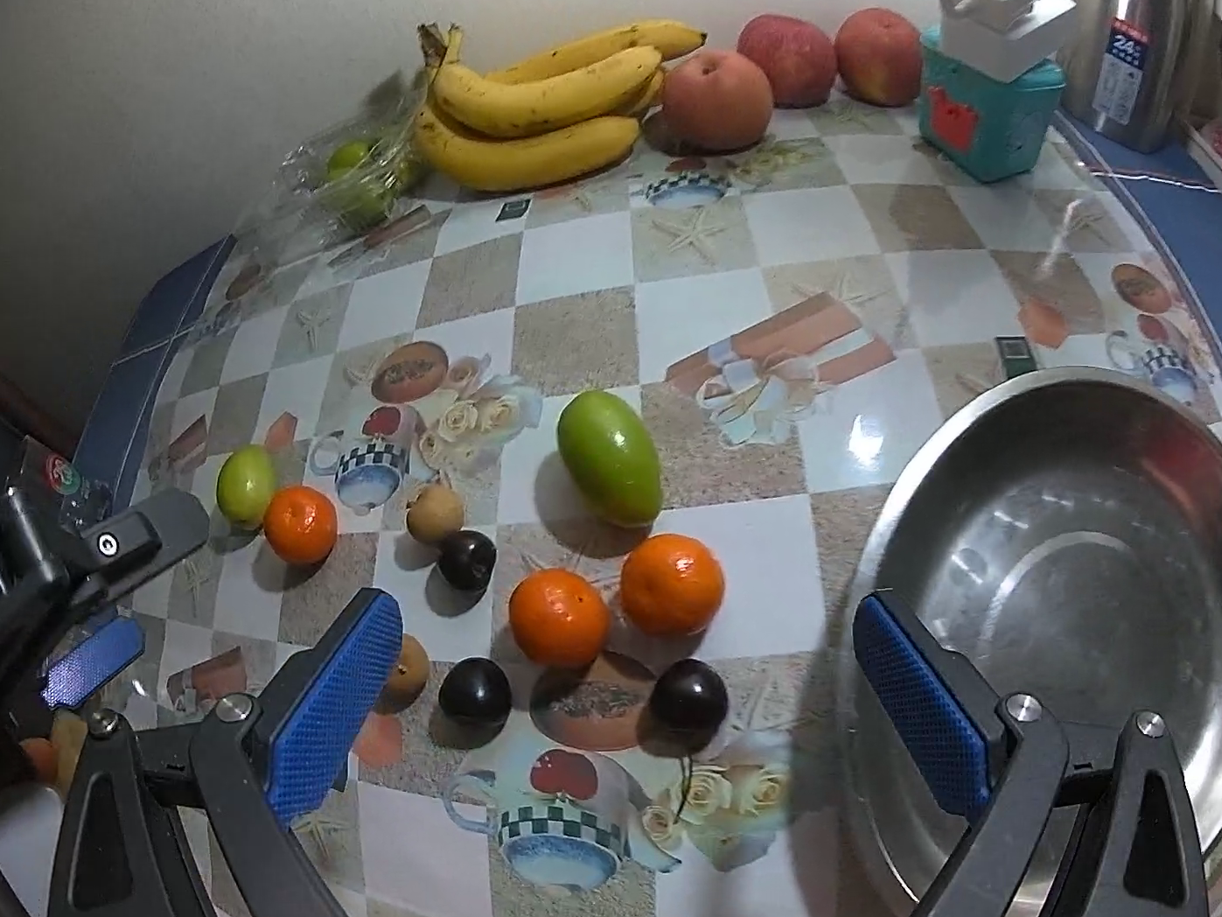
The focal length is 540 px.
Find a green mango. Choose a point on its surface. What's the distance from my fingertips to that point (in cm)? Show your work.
Where the fingertips would meet: pixel (628, 587), depth ≈ 12.9 cm
Green mango: pixel (610, 458), depth ≈ 19.8 cm
Ahead = object depth − fingertip depth = 19.8 − 12.9 = 6.9 cm
Right of the fingertips ≈ -0.6 cm
Down from the fingertips ≈ -3.0 cm
Total distance = √(ahead² + right² + down²) = √(6.9² + (-0.6)² + (-3.0)²) = 7.5 cm
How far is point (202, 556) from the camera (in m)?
0.271
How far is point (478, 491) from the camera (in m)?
0.243
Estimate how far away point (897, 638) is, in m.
0.087
